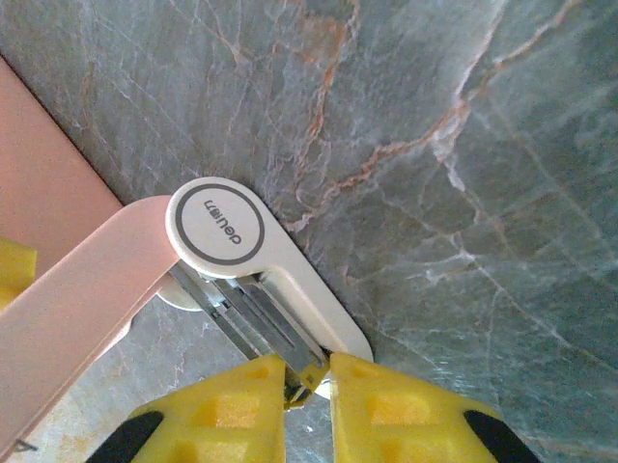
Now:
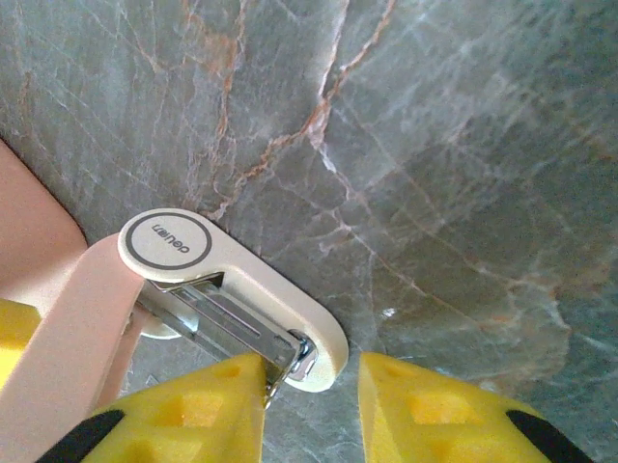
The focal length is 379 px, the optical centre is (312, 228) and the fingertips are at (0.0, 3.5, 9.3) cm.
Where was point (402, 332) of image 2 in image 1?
[526, 382]
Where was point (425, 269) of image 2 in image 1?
[576, 317]
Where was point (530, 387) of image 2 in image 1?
out of view
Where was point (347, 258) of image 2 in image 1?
[462, 291]
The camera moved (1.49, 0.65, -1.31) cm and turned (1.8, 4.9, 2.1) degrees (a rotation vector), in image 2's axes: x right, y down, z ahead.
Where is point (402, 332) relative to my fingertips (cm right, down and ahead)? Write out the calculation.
Same point in image 1: (526, 382)
Lens distortion: small
Without the rotation = (526, 382) rotated by (-1.8, -4.9, -2.1) degrees = (493, 382)
Shift in x = 493 − 402 = 91 px
Pixels from centre = 493 − 312 = 181 px
Depth = (focal length × move right − pixels from centre × move ahead) ÷ shift = (379 × 1.49 − 181 × (-1.31)) ÷ 91 = (564.71 − (-237.11)) ÷ 91 = 801.82 ÷ 91 = 8.8 cm
Right of the camera = (x − centre x) × depth ÷ focal length = (402 − 312) × 8.8 ÷ 379 = 2.1 cm
Down from the camera = (y − centre y) × depth ÷ focal length = (332 − 228) × 8.8 ÷ 379 = 2.4 cm
Offset = (right, down, depth) − fingertips = (2.1, 2.4, 8.8) − (0.0, 3.5, 9.3) = (2.1, -1.1, -0.5) cm
Between the fingers? maybe
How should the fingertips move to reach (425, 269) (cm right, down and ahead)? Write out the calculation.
Same point in image 1: (576, 317)
Lens distortion: small
Without the rotation = (576, 317) rotated by (-1.8, -4.9, -2.1) degrees = (535, 316)
Shift in x = 535 − 425 = 110 px
Pixels from centre = 535 − 312 = 223 px
Depth = (focal length × move right − pixels from centre × move ahead) ÷ shift = (379 × 1.49 − 223 × (-1.31)) ÷ 110 = (564.71 − (-292.13)) ÷ 110 = 856.84 ÷ 110 = 7.8 cm
Right of the camera = (x − centre x) × depth ÷ focal length = (425 − 312) × 7.8 ÷ 379 = 2.3 cm
Down from the camera = (y − centre y) × depth ÷ focal length = (269 − 228) × 7.8 ÷ 379 = 0.8 cm
Offset = (right, down, depth) − fingertips = (2.3, 0.8, 7.8) − (0.0, 3.5, 9.3) = (2.3, -2.7, -1.5) cm
Between the fingers? no
